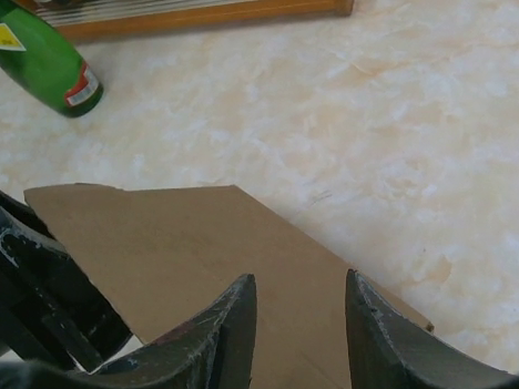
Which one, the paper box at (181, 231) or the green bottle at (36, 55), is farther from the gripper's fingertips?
the green bottle

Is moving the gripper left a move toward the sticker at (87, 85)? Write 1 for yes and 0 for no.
1

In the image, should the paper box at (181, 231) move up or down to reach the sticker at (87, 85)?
up

